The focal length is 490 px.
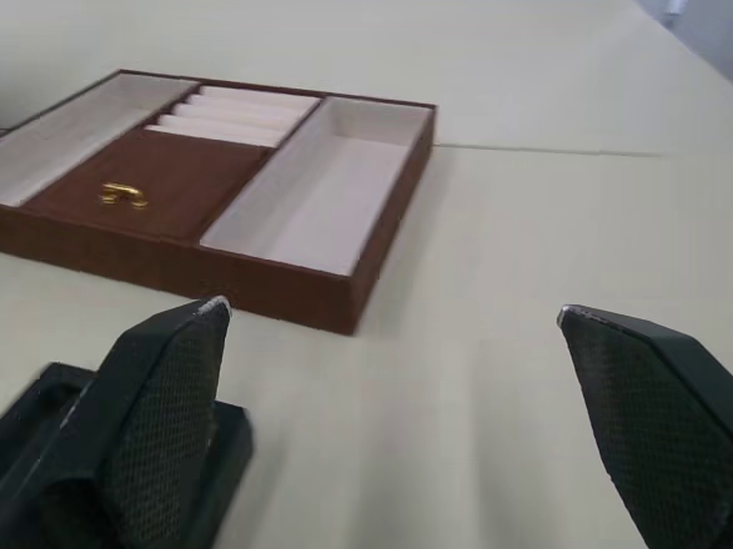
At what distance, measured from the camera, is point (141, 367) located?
0.066 m

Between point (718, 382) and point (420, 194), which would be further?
point (420, 194)

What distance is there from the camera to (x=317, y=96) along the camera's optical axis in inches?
12.43

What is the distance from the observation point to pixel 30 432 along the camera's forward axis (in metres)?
0.151

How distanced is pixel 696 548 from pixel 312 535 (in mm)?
105

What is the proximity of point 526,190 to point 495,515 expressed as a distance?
19.6 cm

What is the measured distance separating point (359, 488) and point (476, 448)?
0.041 meters

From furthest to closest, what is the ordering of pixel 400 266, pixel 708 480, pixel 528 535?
pixel 400 266 > pixel 528 535 > pixel 708 480

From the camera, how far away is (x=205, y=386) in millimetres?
87

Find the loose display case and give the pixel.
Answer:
(10,479)

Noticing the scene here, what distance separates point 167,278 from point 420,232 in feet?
0.410

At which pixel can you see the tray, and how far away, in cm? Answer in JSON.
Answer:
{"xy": [229, 191], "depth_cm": 23.1}

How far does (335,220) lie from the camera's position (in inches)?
10.25

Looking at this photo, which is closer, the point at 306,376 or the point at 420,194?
the point at 306,376

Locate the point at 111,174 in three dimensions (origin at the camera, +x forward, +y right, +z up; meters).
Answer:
(0.242, -0.128, 0.050)

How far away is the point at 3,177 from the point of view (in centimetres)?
26.6

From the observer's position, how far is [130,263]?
0.215 m

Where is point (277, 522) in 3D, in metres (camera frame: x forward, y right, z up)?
(0.144, -0.026, -0.074)

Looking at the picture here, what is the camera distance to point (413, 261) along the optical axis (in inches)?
9.36
